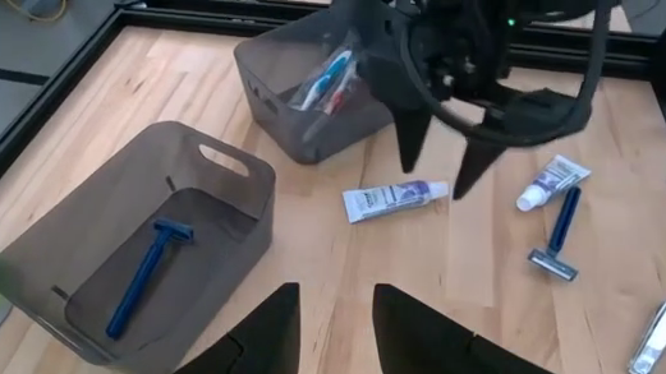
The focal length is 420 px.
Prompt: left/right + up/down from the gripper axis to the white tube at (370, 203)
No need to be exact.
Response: Move 6 cm right and 6 cm down.

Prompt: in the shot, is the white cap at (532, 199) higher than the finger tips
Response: Yes.

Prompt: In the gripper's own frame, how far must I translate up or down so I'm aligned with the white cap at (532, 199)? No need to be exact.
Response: It's 5 cm down in the gripper's frame.

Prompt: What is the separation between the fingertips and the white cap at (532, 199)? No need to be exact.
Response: It's 36 cm.

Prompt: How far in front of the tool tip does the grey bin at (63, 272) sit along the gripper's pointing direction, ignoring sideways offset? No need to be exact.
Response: Still 22 cm.

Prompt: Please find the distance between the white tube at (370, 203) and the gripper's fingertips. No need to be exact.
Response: Something like 31 cm.

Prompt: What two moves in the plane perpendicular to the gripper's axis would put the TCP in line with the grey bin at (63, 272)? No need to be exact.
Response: It's 21 cm left and 10 cm down.

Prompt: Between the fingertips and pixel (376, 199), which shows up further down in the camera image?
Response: The fingertips are further down in the camera image.

